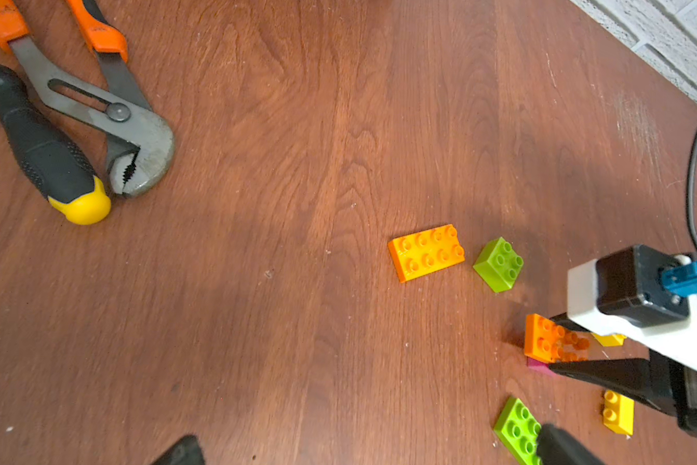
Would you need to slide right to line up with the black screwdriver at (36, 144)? No
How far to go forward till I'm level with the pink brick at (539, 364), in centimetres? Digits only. 16.5
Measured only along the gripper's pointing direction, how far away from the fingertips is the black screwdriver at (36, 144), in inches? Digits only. 4.6
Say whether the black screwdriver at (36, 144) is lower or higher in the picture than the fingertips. Higher
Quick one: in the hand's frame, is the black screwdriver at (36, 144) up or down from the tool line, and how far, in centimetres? 5.1 up
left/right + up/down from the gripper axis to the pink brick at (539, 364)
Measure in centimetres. 14.2 to the right; 13.7 down
